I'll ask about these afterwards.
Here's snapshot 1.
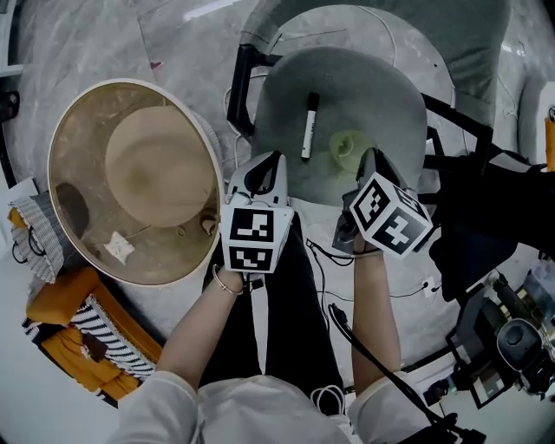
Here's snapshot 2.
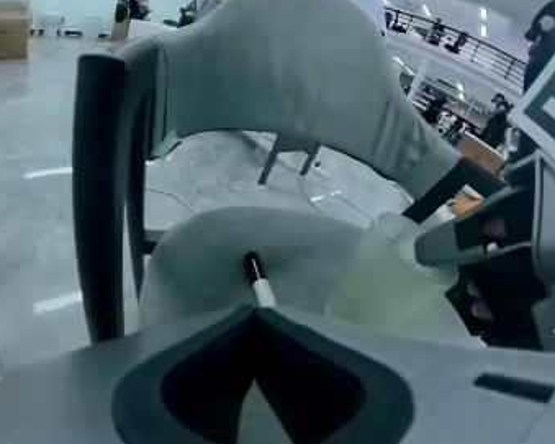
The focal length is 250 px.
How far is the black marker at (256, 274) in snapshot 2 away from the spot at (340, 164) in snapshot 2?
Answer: 197.2 centimeters
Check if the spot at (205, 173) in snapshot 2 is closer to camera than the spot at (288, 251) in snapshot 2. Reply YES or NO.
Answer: NO
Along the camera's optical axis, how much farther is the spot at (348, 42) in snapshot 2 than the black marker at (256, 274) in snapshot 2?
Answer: 9.6 centimeters
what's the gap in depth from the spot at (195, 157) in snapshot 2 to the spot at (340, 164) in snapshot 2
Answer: 80.0 centimeters
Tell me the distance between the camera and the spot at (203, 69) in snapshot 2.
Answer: 23.0 centimeters
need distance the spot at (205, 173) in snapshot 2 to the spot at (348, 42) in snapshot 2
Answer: 97.0 centimeters
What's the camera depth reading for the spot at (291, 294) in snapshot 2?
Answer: 25.9 centimeters
